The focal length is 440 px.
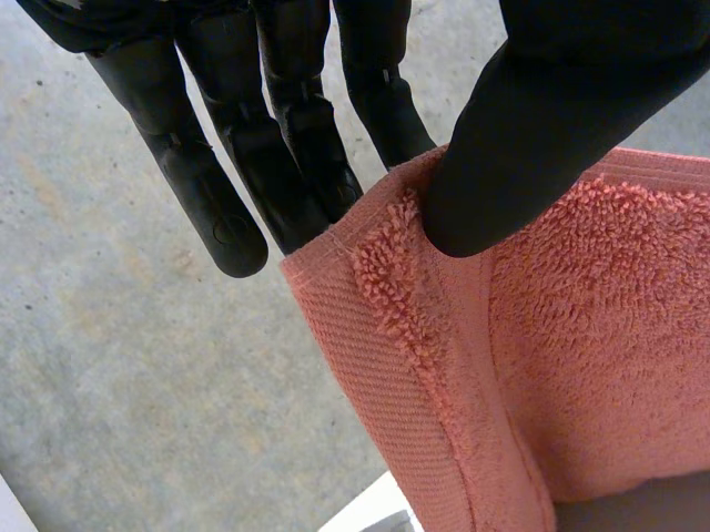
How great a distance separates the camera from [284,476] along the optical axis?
589mm

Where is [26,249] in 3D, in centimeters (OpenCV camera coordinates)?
(-44.4, -2.7, 58.1)

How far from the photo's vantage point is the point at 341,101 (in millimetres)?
698

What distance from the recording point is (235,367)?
0.602 metres

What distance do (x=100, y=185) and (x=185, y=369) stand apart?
0.287 meters

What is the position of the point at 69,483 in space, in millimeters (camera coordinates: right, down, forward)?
(-362, 271, 545)

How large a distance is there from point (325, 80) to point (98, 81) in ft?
1.111

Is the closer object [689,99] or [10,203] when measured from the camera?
[10,203]

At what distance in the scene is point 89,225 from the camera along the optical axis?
60.0 centimetres

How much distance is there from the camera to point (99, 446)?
55.7 centimetres

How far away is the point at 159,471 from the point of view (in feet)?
1.851

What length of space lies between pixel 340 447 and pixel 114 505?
0.295m

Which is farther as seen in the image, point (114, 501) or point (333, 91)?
point (333, 91)

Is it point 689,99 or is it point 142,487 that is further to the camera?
point 689,99

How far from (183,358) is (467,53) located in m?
0.680

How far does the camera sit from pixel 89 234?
0.598 meters

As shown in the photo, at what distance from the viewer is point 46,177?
0.600m

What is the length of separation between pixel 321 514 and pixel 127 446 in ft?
0.895

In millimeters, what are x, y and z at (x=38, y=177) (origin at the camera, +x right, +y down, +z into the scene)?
(-441, -128, 598)

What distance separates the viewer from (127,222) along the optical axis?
610 millimetres

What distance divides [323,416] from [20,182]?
529 mm
